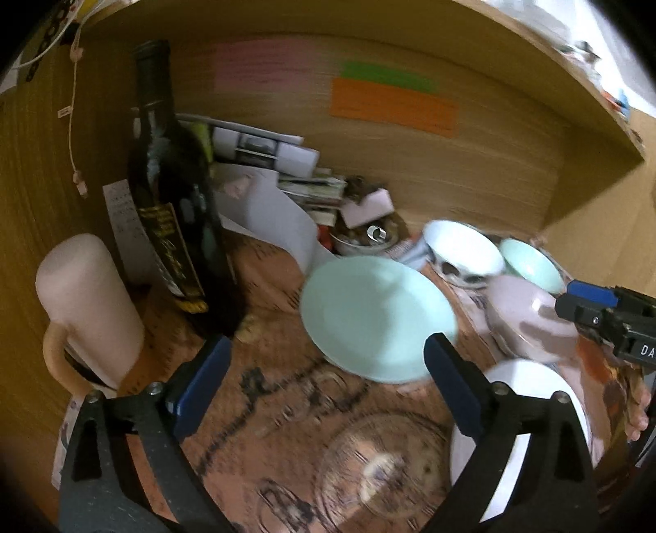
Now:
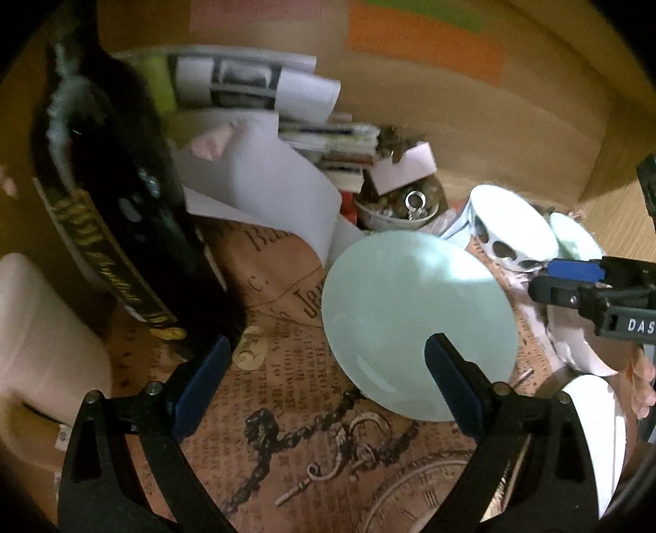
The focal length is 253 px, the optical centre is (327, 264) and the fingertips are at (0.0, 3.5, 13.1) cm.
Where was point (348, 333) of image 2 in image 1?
[321, 323]
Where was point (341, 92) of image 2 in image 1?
[320, 155]
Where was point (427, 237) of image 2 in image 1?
[386, 261]
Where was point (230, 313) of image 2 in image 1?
[237, 301]
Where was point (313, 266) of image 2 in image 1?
[296, 274]
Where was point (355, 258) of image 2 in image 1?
[328, 273]
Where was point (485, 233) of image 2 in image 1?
[434, 258]
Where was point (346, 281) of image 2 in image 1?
[321, 288]
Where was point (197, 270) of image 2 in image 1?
[219, 268]
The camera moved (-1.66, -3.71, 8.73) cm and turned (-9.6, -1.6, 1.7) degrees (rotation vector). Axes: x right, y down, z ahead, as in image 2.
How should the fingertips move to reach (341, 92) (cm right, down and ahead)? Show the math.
In image 1: (320, 155)
Lens distortion: too large to triangulate
Depth ≈ 23.8 cm
Right of the camera ≈ 1.6 cm
Down from the camera ≈ -19.5 cm
Offset = (right, down, depth) − fingertips = (1.6, -19.5, 23.8) − (0.0, 3.5, 13.1) = (1.6, -23.0, 10.7) cm
Between the fingers? no
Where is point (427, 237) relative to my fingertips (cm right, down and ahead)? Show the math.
In image 1: (386, 261)
Lens distortion: too large to triangulate
Depth ≈ 25.2 cm
Right of the camera ≈ 10.6 cm
Down from the camera ≈ -2.8 cm
Offset = (right, down, depth) − fingertips = (10.6, -2.8, 25.2) − (0.0, 3.5, 13.1) = (10.6, -6.3, 12.1) cm
Between the fingers? no
